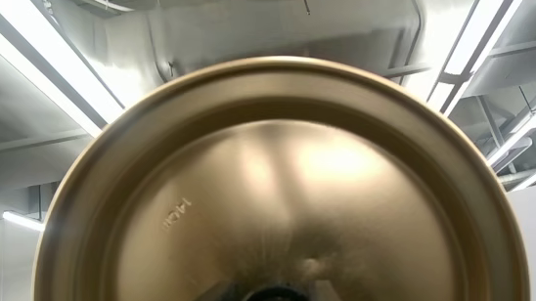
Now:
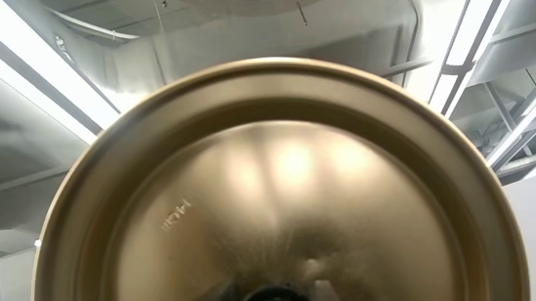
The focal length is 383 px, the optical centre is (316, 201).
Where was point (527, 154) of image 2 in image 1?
[512, 172]
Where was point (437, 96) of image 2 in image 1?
[432, 103]
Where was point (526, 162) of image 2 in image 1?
[510, 179]
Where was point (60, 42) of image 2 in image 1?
[47, 5]
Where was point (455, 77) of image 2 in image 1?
[451, 86]
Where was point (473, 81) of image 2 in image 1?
[468, 93]
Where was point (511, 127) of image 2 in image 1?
[499, 143]
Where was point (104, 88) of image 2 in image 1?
[92, 59]
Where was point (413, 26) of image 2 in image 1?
[415, 30]
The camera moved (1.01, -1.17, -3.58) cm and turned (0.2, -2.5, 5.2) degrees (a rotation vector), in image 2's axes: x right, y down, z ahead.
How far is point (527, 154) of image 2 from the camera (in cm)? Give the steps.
Match in image 1: (512, 172)
Lens distortion: small
With the camera's turn undone = (512, 172) rotated by (-0.2, 2.5, -5.2) degrees = (530, 154)
Shift in x = 530 - 527 = 3 px, too small to triangulate
Depth by eye ≈ 482.1 cm
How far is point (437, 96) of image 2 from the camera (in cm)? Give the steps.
Match in image 1: (432, 103)
Lens distortion: small
With the camera's turn undone = (432, 103) rotated by (-0.2, 2.5, -5.2) degrees = (441, 92)
Shift in x = 441 - 437 = 4 px, too small to triangulate
Depth by eye ≈ 233.5 cm
